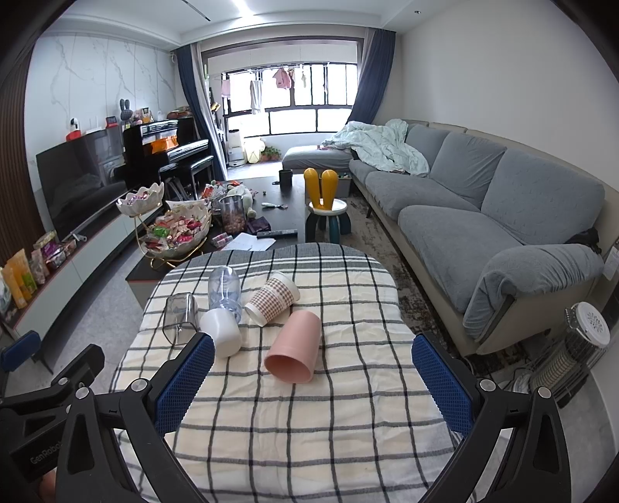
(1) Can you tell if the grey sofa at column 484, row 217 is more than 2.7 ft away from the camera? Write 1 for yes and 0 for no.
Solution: 1
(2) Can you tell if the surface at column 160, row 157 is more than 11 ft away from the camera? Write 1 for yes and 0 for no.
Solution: 0
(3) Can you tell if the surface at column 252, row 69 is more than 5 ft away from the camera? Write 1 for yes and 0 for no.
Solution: 1
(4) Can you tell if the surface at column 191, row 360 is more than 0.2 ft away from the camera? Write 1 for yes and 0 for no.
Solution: 1
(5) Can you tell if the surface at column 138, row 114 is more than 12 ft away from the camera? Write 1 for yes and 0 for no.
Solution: 0
